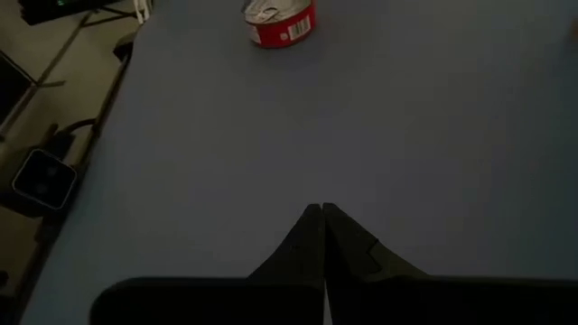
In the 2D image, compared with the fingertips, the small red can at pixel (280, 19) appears higher.
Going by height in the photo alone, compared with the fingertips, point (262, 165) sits higher.
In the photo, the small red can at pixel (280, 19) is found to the left of the gripper.
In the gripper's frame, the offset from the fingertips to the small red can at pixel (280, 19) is 23 mm to the left, 91 mm up and 254 mm forward.
